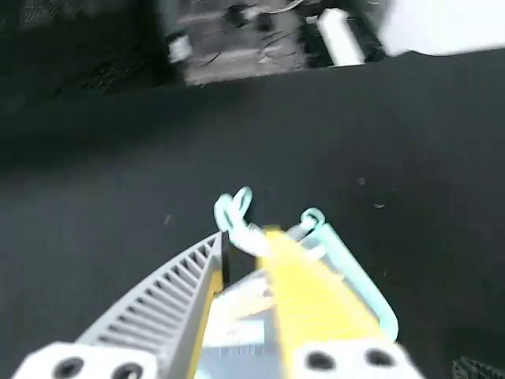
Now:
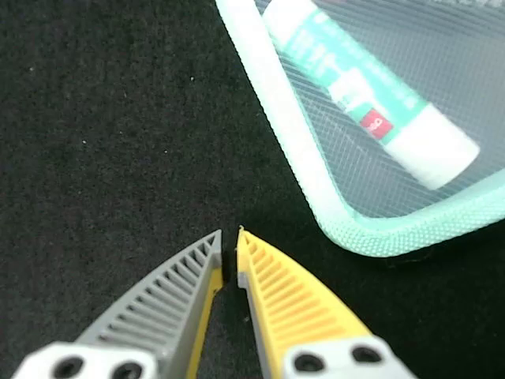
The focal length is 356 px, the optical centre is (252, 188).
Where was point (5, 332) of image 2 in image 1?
out of view
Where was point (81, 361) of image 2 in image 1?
on the gripper
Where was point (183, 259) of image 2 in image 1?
on the gripper
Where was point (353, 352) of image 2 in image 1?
on the gripper
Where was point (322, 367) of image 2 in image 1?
on the gripper
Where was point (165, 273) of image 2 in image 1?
on the gripper
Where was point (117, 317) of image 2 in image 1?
on the gripper
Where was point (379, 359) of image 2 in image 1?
on the gripper
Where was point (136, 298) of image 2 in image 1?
on the gripper
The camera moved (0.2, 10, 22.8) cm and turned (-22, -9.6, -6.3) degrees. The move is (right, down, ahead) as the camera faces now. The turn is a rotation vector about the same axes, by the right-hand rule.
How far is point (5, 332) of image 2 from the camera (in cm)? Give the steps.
In image 1: out of view, so can't triangulate
Depth ≈ 17.4 cm
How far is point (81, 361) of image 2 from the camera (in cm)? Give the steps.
In image 1: it moves with the camera, so can't triangulate
Depth ≈ 7.4 cm
